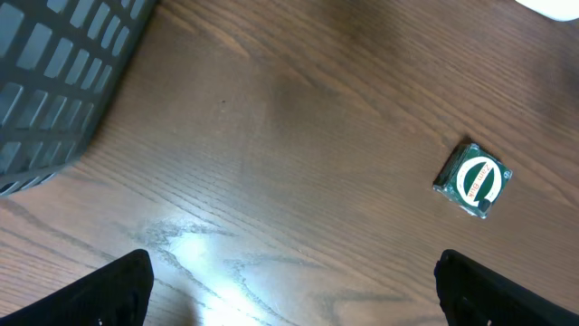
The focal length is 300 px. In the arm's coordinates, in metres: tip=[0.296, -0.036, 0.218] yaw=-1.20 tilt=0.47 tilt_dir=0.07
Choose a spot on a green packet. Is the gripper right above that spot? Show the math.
Green packet: at (473, 177)
Going straight down, the gripper lands at: (259, 192)
Error right in the picture: about 0.236 m
Error up in the picture: about 0.018 m
Picture right, in the arm's axes = (cos(yaw), sin(yaw)) = (cos(-1.20), sin(-1.20)) = (0.362, -0.932)
Picture up, in the arm's axes = (-sin(yaw), cos(yaw)) = (0.932, 0.362)
Move = error right * picture right + error up * picture up = 0.236 * (0.362, -0.932) + 0.018 * (0.932, 0.362) = (0.102, -0.213) m
Goal = tip + move = (0.296, -0.036) + (0.102, -0.213) = (0.398, -0.249) m
Distance to move = sqrt(0.102^2 + (-0.213)^2) = 0.236 m
Lined up (within 0.02 m)? 0.236 >= 0.02, so no
